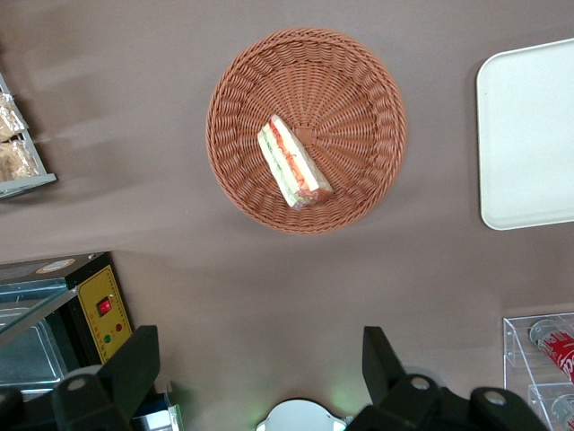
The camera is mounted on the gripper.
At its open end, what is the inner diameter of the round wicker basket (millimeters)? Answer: 274
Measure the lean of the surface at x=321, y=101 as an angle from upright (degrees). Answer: 88
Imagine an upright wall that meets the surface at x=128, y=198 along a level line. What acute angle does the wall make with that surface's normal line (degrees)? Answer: 0
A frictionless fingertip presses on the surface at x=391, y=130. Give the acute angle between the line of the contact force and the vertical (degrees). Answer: 61
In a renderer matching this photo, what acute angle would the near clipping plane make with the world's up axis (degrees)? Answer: 73
